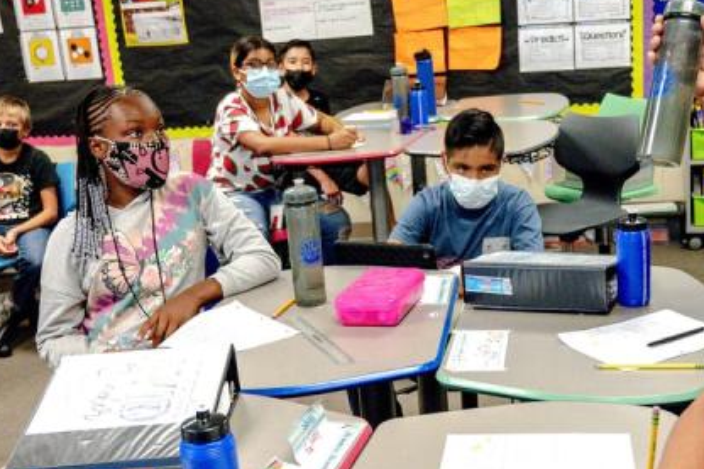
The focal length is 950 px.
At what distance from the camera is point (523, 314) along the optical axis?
221 centimetres

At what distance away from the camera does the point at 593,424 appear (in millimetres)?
1587

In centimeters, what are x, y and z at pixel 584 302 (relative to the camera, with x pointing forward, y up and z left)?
(217, -16, -54)

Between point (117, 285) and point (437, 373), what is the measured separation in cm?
98

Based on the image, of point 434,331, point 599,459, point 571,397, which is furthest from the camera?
point 434,331

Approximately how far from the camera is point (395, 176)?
19.6 ft

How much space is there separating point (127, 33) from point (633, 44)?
118 inches

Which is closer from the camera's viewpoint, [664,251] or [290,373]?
[290,373]

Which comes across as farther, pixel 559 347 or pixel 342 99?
pixel 342 99

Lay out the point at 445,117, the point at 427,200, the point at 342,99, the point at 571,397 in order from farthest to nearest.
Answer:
the point at 342,99 > the point at 445,117 > the point at 427,200 > the point at 571,397

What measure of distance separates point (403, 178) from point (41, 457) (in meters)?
4.49

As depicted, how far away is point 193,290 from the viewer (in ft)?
7.95

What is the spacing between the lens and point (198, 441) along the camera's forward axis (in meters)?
1.20

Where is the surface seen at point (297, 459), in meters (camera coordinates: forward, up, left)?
(1.56, -0.37, 0.09)

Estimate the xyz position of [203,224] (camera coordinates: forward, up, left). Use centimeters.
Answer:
(265, 3, 40)

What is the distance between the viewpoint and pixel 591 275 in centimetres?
214

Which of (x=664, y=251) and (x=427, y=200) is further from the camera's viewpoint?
(x=664, y=251)

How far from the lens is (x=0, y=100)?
197 inches

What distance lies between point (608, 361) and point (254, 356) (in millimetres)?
742

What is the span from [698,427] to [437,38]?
4415 millimetres

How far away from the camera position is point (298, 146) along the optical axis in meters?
4.08

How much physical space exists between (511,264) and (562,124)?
2.52 metres

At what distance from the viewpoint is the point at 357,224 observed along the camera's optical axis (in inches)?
241
